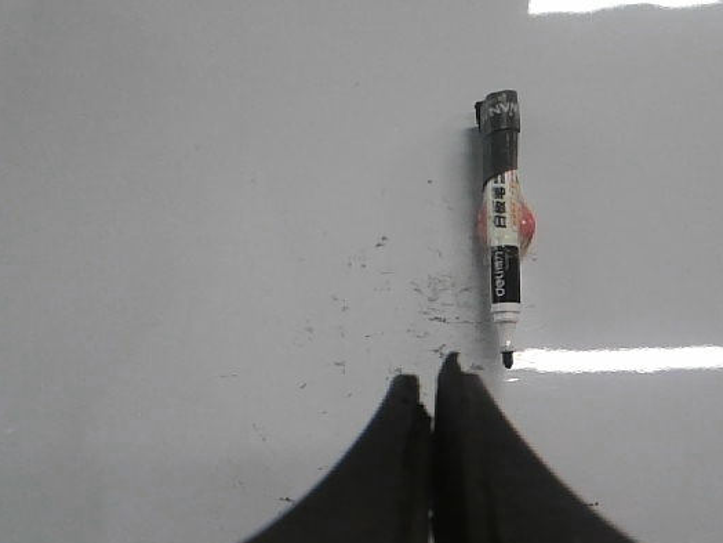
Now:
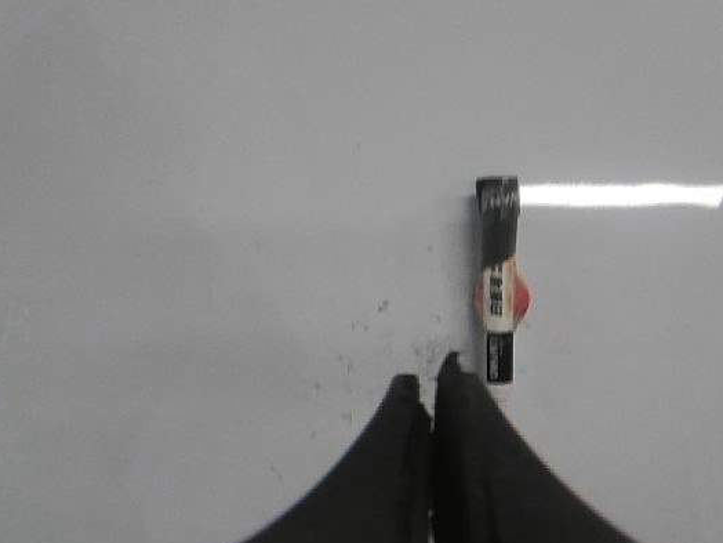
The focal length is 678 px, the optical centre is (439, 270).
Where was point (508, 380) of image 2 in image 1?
[516, 302]
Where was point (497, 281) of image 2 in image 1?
[500, 192]
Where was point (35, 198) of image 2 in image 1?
[30, 142]
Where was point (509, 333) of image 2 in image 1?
[515, 248]
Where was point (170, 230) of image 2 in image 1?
[163, 169]
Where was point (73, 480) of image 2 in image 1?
[28, 447]
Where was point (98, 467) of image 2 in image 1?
[58, 431]
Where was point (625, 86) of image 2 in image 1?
[617, 23]
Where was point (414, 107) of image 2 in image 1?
[412, 48]
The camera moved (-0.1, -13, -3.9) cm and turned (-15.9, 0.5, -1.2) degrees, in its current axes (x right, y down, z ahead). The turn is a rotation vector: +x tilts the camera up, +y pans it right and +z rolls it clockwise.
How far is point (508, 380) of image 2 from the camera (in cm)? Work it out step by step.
Same point in image 1: (516, 302)
Lens distortion: small
Corrected for the turn = (516, 302) rotated by (15.9, -0.5, 1.2) degrees = (513, 113)
Parallax in y = 113 - 380 = -267 px
Pixels from centre = 113 - 270 = -157 px
Depth = (focal length * move down - pixels from centre * move ahead) / parallax = (678 * (-13) - (-157) * (-3.9)) / (-267) = (-8814 - 612.3) / (-267) = -9426.3 / (-267) = 35.3 cm
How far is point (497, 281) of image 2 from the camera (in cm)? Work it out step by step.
Same point in image 1: (500, 192)
Lens distortion: small
Corrected for the turn = (500, 192) rotated by (15.9, -0.5, 1.2) degrees = (502, -9)
Parallax in y = -9 - 281 = -290 px
Pixels from centre = -9 - 270 = -279 px
Depth = (focal length * move down - pixels from centre * move ahead) / parallax = (678 * (-13) - (-279) * (-3.9)) / (-290) = (-8814 - 1088.1) / (-290) = -9902.1 / (-290) = 34.1 cm
